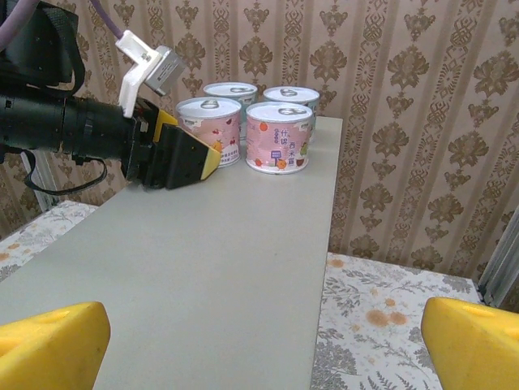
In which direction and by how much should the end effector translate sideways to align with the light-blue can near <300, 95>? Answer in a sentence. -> I'd say 0.053 m to the right.
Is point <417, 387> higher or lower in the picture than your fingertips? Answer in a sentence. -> In the picture, point <417, 387> appears lower than the fingertips.
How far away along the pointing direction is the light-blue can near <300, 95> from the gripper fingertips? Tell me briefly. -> 0.367 m from the fingertips.
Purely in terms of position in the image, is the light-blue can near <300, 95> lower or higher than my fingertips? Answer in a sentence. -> The light-blue can near <300, 95> is higher in the image.
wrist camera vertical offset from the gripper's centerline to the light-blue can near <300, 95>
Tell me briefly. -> Just 0.013 m up.
